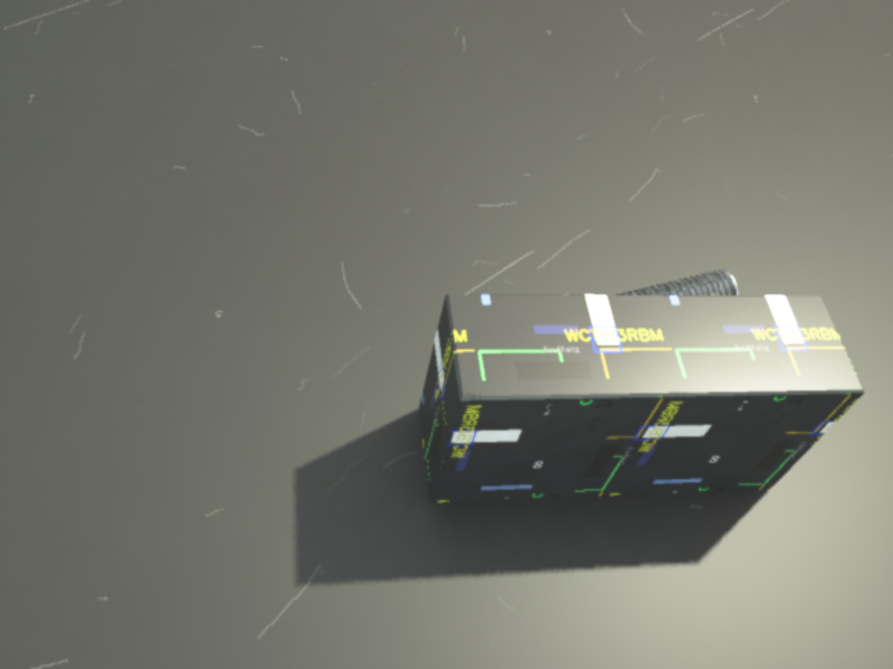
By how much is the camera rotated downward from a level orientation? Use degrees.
Around 53 deg
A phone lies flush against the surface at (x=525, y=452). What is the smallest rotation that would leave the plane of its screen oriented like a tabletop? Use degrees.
Around 90 deg
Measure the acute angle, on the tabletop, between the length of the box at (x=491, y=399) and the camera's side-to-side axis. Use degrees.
Around 6 deg
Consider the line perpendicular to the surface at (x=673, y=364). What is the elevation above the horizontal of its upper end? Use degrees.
Around 90 deg
